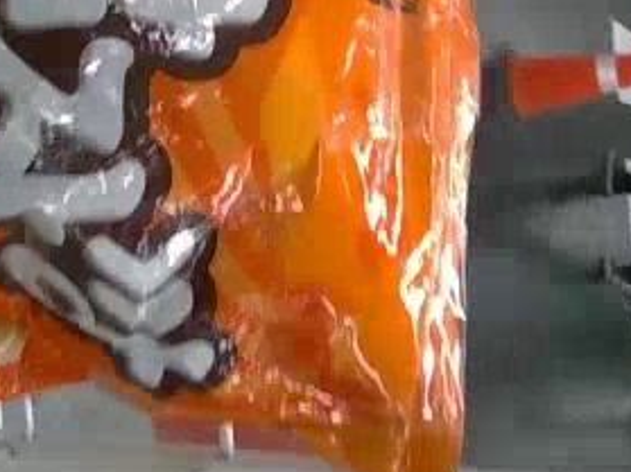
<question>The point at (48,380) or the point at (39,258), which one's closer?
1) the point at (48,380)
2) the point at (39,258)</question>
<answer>2</answer>
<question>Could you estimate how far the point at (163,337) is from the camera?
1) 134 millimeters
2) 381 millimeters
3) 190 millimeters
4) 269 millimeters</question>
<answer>3</answer>
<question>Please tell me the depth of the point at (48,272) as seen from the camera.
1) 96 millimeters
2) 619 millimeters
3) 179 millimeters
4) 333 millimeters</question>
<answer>3</answer>
